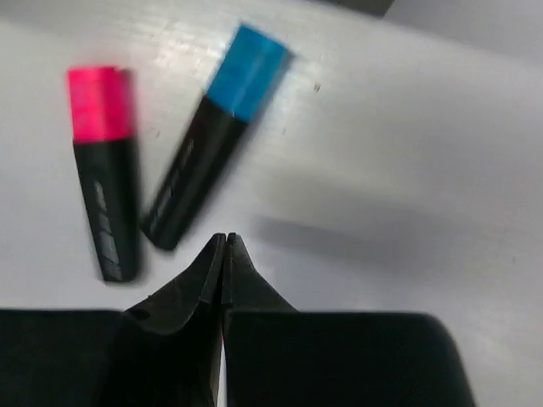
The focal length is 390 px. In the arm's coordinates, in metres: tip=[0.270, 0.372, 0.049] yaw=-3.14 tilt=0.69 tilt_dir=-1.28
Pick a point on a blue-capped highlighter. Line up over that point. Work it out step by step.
Blue-capped highlighter: at (251, 64)
Spot straight below the gripper: (246, 220)
Offset right in the picture ≈ 0.005 m
Offset up in the picture ≈ 0.067 m
Picture right, in the arm's axes = (cos(yaw), sin(yaw)) = (cos(-3.14), sin(-3.14)) = (-1.000, -0.002)
Picture up, in the arm's axes = (-sin(yaw), cos(yaw)) = (0.002, -1.000)
Move = offset right × picture right + offset up × picture up = 0.005 × (-1.000, -0.002) + 0.067 × (0.002, -1.000) = (-0.005, -0.067) m
New position = tip + move = (0.270, 0.372) + (-0.005, -0.067) = (0.265, 0.305) m
Distance to move = √((-0.005)² + (-0.067)²) = 0.067 m
Lined up before the move (within 0.02 m)? 0.067 ≥ 0.02, so no
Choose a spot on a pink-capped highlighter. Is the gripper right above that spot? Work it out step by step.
Pink-capped highlighter: at (101, 94)
Spot straight below the gripper: (246, 220)
Offset right in the picture ≈ -0.061 m
Offset up in the picture ≈ 0.056 m
Picture right, in the arm's axes = (cos(yaw), sin(yaw)) = (cos(-3.14), sin(-3.14)) = (-1.000, -0.002)
Picture up, in the arm's axes = (-sin(yaw), cos(yaw)) = (0.002, -1.000)
Move = offset right × picture right + offset up × picture up = -0.061 × (-1.000, -0.002) + 0.056 × (0.002, -1.000) = (0.061, -0.056) m
New position = tip + move = (0.270, 0.372) + (0.061, -0.056) = (0.331, 0.316) m
Distance to move = √(0.061² + (-0.056)²) = 0.083 m
Lined up (within 0.02 m)? 0.083 ≥ 0.02, so no
